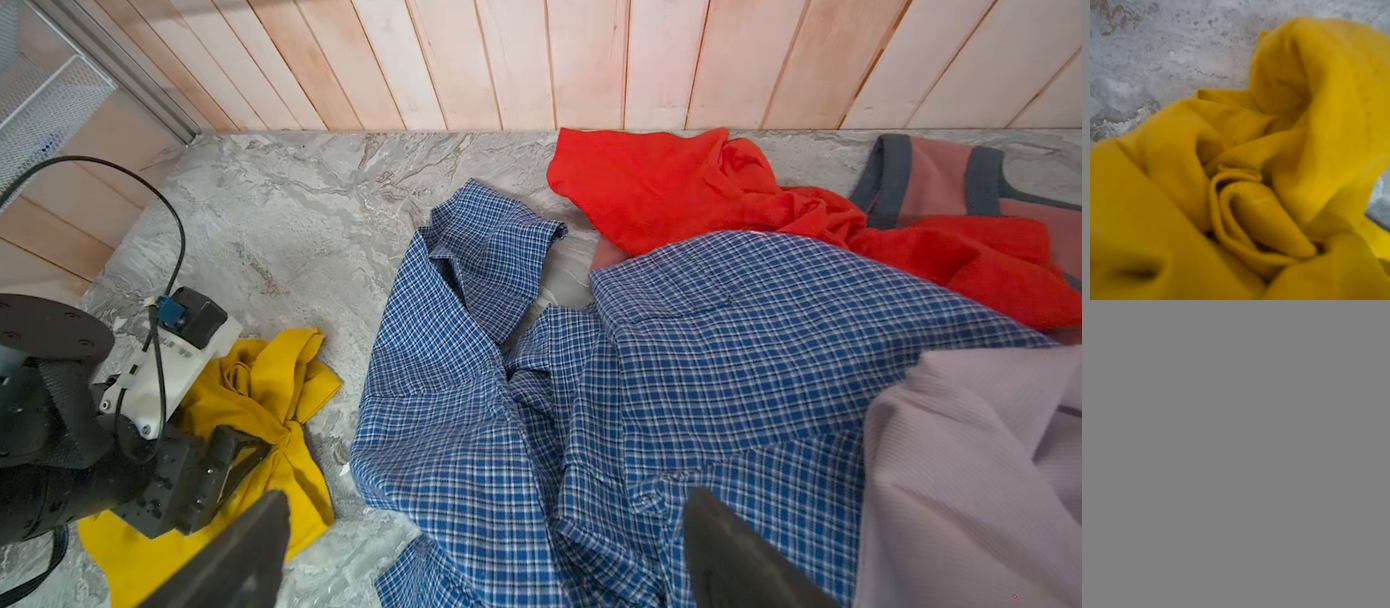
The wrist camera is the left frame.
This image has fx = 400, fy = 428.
<question>How far sideways must you move the gripper to be aligned with the cloth at pixel [265, 383] in cm? Positive means right.</question>
<answer>-19.3</answer>
<question>would 50 centimeters of forward travel leave the gripper short of the cloth at pixel [265, 383]</question>
<answer>No</answer>
